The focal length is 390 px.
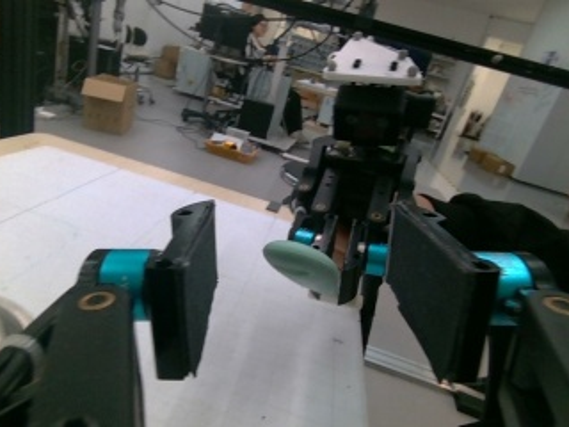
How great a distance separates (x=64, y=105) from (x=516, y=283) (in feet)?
11.388

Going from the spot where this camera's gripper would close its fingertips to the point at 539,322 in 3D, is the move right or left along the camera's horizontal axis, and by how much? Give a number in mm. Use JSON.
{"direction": "right", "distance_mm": 35}

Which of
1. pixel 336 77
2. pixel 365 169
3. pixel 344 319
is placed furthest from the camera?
pixel 344 319

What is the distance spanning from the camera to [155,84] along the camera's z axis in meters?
4.107

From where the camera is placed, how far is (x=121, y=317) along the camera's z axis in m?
0.061

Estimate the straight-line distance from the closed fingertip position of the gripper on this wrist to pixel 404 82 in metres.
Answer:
0.142

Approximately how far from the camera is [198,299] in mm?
85

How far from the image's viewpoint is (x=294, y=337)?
34.0cm

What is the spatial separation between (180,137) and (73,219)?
2798 millimetres

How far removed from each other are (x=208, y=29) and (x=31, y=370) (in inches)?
151.80

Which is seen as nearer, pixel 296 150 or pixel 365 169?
pixel 365 169

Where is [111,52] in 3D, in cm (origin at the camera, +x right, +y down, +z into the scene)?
(-145.0, -134.7, 312.0)

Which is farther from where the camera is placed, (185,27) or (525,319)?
(185,27)

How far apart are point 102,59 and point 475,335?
12.048ft

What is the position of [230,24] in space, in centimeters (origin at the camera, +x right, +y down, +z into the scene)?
(-48.8, -169.9, 340.9)

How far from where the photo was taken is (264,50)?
3606mm

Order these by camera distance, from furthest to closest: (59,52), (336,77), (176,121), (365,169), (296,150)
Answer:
(296,150)
(176,121)
(59,52)
(365,169)
(336,77)

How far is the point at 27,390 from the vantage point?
57mm

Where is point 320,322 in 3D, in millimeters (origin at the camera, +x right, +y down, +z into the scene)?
(34, 104, 369)

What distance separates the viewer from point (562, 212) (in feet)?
12.660

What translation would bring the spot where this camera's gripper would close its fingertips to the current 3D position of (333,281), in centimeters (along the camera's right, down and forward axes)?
(1.9, 2.6, 7.2)

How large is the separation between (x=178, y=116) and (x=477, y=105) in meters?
3.329

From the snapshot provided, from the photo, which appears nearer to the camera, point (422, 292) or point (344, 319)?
point (422, 292)

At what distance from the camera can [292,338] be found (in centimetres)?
33.7

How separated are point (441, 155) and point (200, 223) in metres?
4.837

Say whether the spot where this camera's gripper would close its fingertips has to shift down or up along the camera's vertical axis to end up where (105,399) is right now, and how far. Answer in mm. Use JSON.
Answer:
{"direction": "down", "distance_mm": 17}

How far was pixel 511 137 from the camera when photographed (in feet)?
14.218
